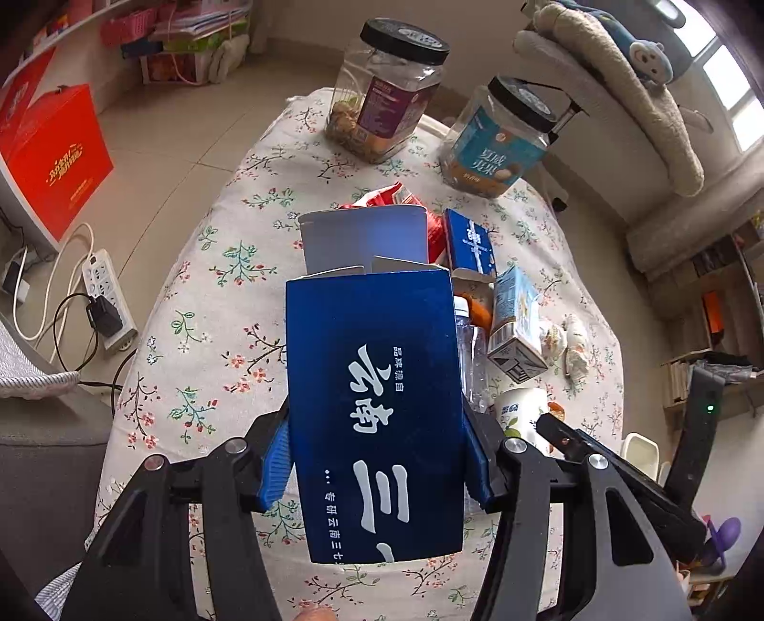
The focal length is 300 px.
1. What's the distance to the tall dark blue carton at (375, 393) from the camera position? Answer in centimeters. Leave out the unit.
9
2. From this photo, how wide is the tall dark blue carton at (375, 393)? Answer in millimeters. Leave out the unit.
55
